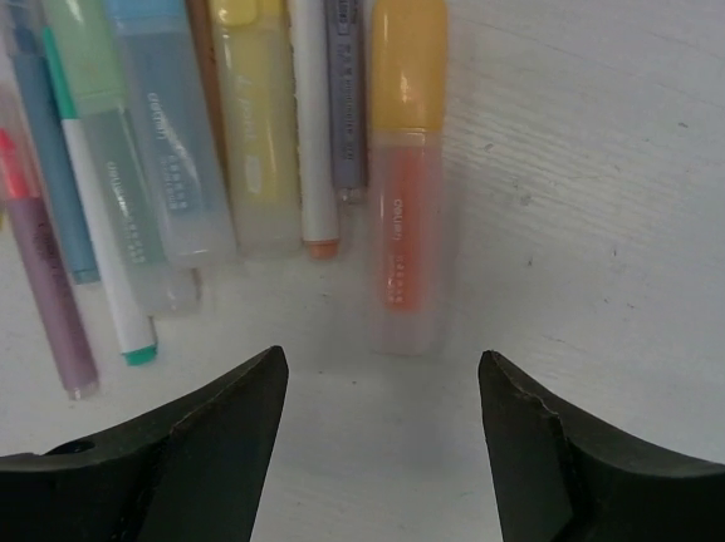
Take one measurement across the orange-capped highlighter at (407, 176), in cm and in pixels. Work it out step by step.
Real size ≈ 2.4 cm
Edge pixels: (372, 176), (441, 177)
Apparent size = √((441 - 372)² + (177 - 176)²) = 69 px
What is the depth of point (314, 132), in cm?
16.7
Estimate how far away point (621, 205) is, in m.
0.174
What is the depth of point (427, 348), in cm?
19.1
